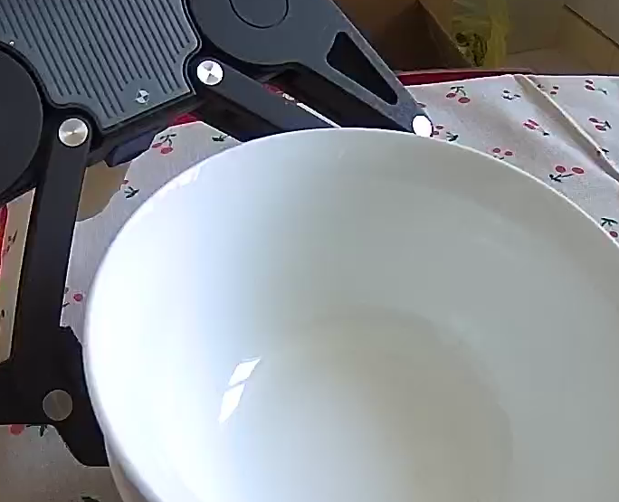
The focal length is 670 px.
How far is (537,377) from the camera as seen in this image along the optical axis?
0.437 feet

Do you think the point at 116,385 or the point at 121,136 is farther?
the point at 121,136

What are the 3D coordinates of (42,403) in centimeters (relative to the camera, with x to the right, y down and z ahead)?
(-6.1, 3.2, 14.3)

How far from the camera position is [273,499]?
0.124m

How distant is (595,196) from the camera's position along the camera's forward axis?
0.297m

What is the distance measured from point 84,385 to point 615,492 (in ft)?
0.375

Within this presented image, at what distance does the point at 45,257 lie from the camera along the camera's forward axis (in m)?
0.147

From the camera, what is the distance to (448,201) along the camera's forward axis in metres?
0.146

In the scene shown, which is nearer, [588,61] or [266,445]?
[266,445]

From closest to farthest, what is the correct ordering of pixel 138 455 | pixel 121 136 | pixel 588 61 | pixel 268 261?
pixel 138 455 < pixel 268 261 < pixel 121 136 < pixel 588 61

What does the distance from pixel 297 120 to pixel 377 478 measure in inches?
3.90

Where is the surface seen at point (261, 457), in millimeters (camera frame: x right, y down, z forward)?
(-10, 41, 130)

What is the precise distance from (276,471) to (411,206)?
0.064m

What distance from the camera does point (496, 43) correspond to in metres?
1.273

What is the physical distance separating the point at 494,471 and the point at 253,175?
0.078m

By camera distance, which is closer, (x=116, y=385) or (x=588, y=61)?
(x=116, y=385)

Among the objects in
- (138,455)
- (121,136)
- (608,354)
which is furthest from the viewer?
(121,136)

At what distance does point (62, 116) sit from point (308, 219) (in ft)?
0.220

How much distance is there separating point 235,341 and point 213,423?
18 mm

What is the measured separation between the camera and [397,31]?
1098 millimetres

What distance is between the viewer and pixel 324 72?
0.190 m

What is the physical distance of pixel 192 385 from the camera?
0.423 feet

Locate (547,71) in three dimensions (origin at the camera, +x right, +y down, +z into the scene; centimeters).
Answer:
(58.4, -47.8, 160.8)
